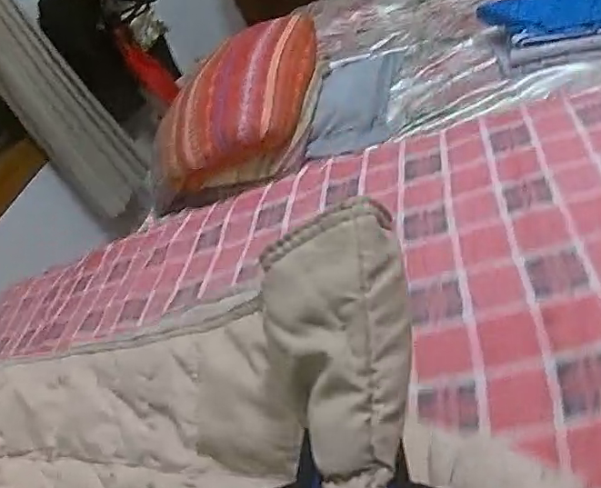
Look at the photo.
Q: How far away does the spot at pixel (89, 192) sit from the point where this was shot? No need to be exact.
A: The spot at pixel (89, 192) has a depth from the camera of 207 cm.
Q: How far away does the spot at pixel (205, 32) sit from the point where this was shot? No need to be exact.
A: The spot at pixel (205, 32) has a depth from the camera of 281 cm.
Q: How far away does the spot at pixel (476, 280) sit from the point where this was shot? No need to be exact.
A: The spot at pixel (476, 280) has a depth from the camera of 40 cm.
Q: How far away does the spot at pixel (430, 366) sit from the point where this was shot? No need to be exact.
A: The spot at pixel (430, 366) has a depth from the camera of 37 cm.
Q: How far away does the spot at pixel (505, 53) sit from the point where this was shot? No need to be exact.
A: The spot at pixel (505, 53) has a depth from the camera of 147 cm.
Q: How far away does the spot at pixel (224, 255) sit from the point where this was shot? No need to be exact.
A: The spot at pixel (224, 255) has a depth from the camera of 63 cm.
